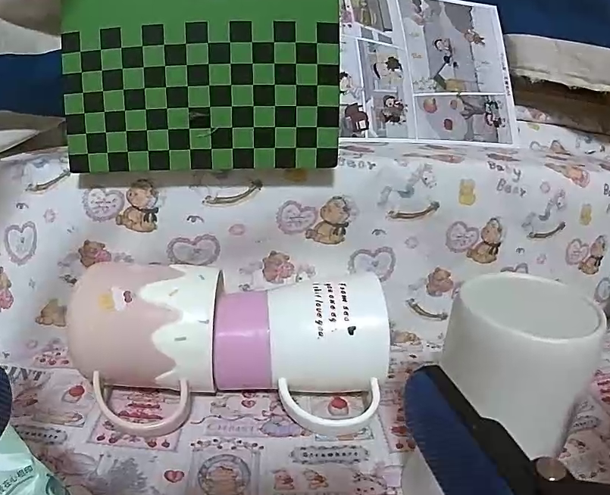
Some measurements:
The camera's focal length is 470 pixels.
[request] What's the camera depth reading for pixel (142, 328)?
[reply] 251 mm.
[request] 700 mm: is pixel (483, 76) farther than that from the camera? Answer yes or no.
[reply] No.
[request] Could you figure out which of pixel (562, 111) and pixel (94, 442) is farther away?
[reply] Pixel (562, 111).
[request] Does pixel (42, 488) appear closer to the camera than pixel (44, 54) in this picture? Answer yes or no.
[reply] Yes.
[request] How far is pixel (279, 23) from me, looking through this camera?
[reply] 255 mm.
